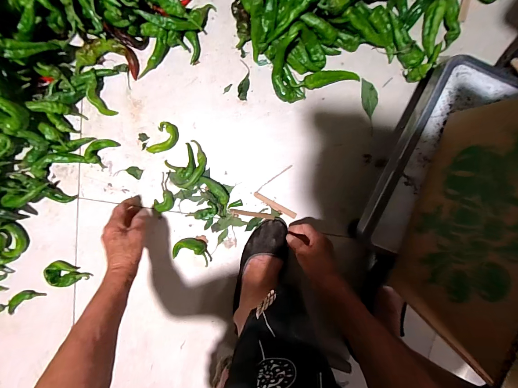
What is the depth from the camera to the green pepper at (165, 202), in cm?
52.2
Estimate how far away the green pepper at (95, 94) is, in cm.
48.2
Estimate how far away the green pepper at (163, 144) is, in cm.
50.2
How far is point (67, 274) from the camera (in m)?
0.524
